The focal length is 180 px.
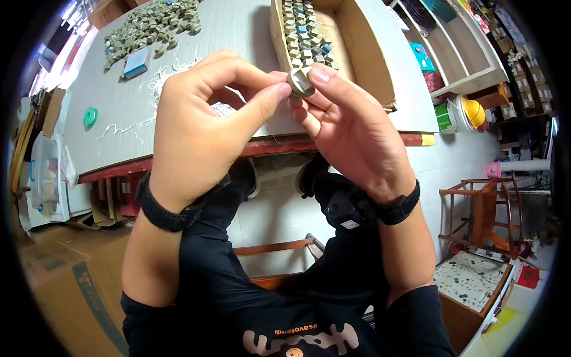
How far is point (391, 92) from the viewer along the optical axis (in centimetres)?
26.3

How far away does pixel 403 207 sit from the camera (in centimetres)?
15.5

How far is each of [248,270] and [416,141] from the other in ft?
3.364

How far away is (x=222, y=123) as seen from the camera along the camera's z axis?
104mm

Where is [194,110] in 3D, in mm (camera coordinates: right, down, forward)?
(-54, -40, 93)

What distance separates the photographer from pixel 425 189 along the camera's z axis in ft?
4.024

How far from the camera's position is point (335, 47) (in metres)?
0.343

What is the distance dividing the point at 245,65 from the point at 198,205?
0.115 m

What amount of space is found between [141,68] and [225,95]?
1.118 feet

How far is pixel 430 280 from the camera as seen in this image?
0.197 meters

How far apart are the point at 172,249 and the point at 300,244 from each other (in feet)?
2.622

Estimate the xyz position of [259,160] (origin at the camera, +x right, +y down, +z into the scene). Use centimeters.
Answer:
(-10.1, -6.9, 68.0)

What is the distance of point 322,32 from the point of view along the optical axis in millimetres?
338

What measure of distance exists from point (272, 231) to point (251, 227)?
12.1 cm

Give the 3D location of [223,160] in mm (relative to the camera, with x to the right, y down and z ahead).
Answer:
(-40, -12, 113)

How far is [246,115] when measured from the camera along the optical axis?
4.37 inches

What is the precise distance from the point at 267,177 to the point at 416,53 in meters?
1.205

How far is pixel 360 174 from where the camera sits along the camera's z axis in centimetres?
16.5
